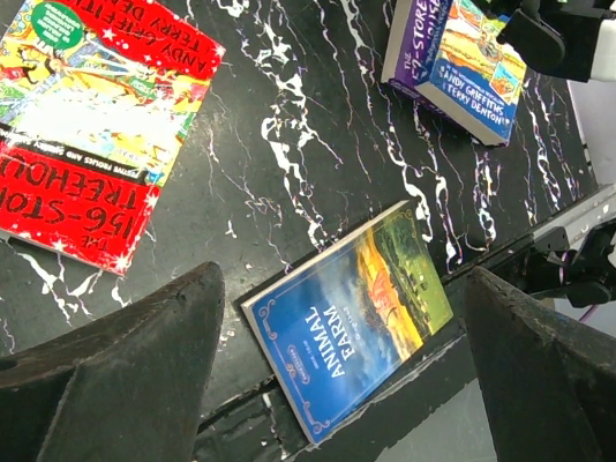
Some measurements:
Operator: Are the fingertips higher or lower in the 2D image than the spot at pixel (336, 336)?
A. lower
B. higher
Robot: B
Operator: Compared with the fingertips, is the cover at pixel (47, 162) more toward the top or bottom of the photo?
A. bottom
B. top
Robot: B
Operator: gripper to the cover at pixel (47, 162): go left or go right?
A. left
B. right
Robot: A
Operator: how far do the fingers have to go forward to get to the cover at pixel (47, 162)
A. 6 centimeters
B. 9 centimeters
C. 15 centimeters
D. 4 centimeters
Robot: C
